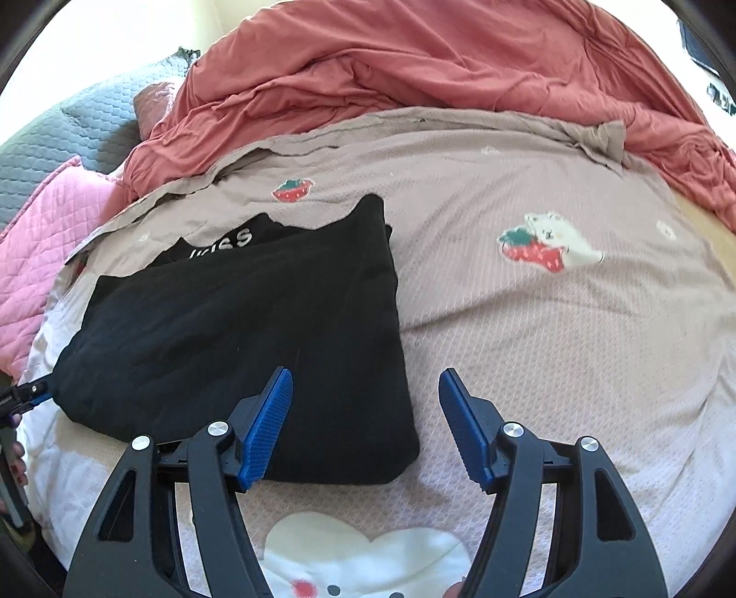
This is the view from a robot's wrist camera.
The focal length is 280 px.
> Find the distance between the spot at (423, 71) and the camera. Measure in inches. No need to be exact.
14 inches.
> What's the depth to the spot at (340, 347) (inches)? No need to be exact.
6 inches.
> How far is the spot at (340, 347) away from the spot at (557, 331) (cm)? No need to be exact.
14 centimetres.
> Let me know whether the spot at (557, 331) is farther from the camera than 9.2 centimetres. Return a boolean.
True
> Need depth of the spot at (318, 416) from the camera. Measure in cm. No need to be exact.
14 centimetres.
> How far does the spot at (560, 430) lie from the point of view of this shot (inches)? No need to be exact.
5 inches.
